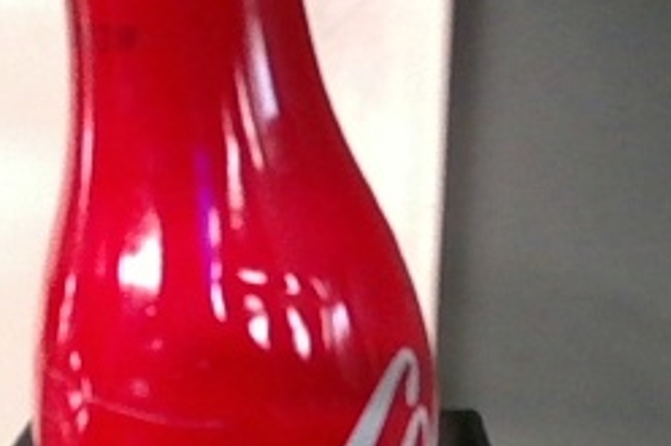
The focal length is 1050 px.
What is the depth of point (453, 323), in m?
0.277
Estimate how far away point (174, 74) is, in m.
0.101
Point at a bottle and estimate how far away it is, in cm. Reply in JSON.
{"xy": [234, 395], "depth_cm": 10.2}
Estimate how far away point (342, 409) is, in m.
0.106
